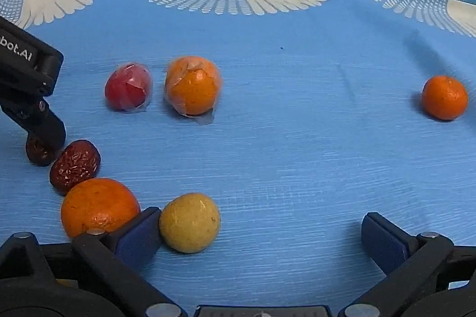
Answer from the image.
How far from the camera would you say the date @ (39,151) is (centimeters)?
Close to 15.9 cm.

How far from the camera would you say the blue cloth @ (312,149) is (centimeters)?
Close to 18.9 cm.

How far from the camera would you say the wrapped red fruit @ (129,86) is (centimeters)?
Close to 20.1 cm.

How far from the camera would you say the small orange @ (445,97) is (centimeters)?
Close to 21.6 cm.

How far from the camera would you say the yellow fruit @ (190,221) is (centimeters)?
Close to 12.8 cm.

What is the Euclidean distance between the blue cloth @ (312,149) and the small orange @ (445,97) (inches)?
4.4 in

